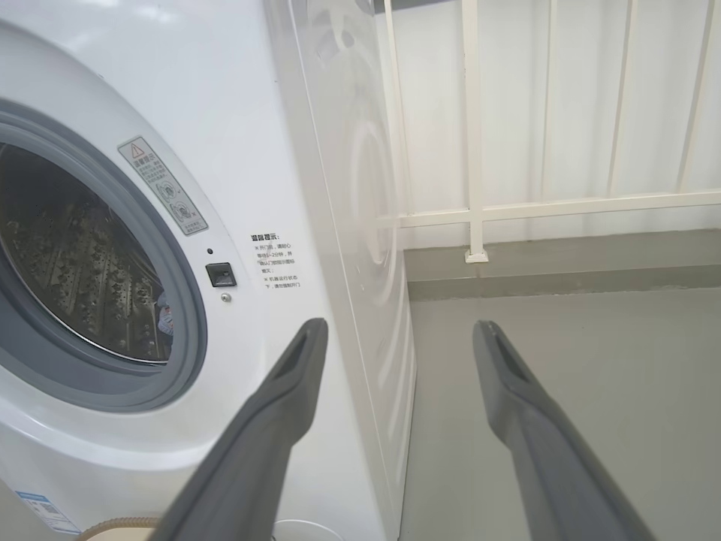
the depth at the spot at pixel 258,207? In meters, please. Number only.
0.266
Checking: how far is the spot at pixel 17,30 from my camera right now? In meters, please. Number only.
0.259
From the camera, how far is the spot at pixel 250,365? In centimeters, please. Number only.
35.2
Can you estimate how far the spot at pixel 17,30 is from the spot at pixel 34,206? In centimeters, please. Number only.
41.1
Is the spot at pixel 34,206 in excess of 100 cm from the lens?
no
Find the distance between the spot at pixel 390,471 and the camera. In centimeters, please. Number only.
46.2
